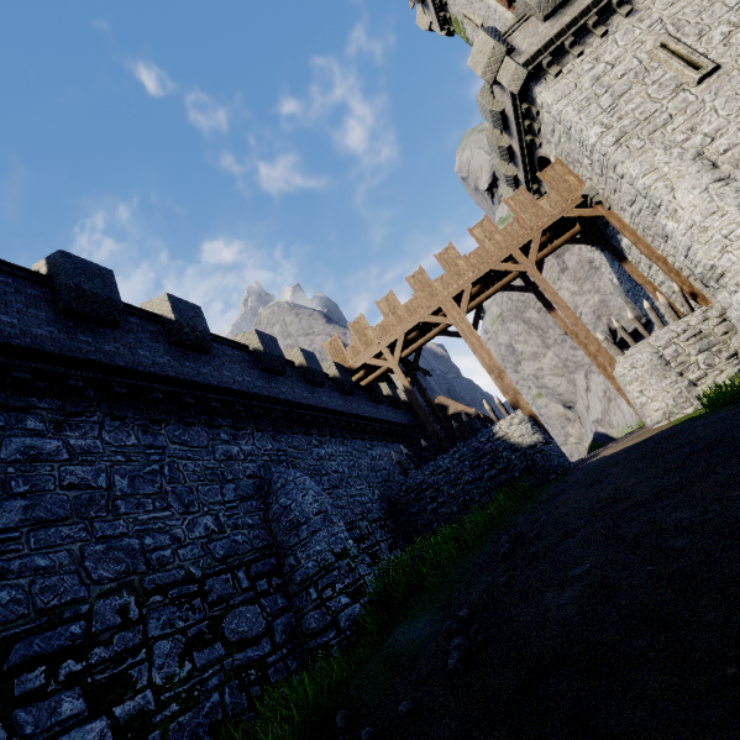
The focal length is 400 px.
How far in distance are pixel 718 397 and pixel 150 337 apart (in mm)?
16246

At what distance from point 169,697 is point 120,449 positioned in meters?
5.07

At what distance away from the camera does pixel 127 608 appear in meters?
7.21

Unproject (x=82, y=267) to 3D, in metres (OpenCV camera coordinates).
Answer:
(-7.40, -2.63, 10.08)

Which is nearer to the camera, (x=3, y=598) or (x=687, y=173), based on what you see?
(x=3, y=598)

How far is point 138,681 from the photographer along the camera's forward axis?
668 cm

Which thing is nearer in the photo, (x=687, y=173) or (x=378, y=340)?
(x=687, y=173)

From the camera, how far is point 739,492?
5.29 metres

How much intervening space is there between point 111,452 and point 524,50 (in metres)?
21.4

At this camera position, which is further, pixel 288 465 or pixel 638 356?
pixel 638 356

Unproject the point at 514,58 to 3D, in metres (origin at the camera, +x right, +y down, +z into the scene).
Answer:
(6.13, -13.22, 17.21)

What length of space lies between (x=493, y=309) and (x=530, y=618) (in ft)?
257

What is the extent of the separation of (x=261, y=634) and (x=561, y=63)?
22.9 m

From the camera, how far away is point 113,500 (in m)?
8.18

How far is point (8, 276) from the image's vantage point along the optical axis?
878cm

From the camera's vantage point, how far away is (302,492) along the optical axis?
39.5 feet

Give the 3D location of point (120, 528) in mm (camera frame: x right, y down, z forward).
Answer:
(-5138, 3259, 7975)

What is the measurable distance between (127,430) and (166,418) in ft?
4.16

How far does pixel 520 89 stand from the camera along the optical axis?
57.0 feet

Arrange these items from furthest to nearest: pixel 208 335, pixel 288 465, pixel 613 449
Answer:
1. pixel 613 449
2. pixel 288 465
3. pixel 208 335

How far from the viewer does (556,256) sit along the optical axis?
44.2 metres

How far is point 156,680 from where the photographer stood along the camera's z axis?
6.89 meters

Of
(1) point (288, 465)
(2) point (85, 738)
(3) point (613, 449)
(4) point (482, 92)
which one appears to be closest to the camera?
(2) point (85, 738)
